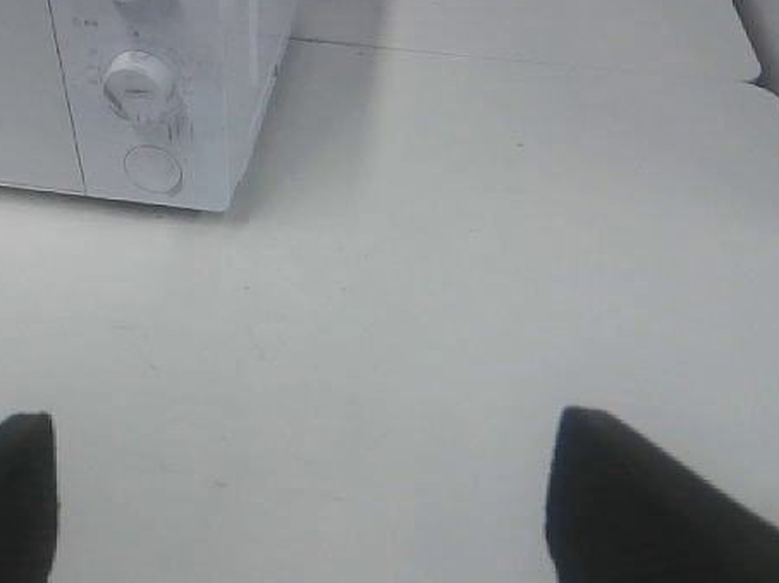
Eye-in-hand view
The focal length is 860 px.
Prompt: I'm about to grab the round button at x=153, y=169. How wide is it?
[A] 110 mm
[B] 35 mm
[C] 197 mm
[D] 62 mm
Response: [B]

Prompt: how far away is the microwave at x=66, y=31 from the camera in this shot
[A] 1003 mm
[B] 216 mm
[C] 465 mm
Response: [C]

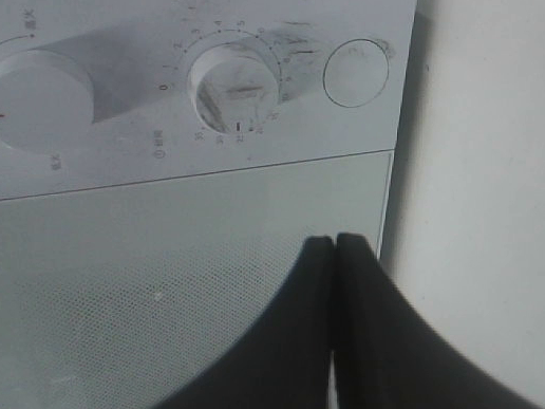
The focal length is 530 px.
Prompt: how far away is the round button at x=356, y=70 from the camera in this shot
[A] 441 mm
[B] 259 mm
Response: [B]

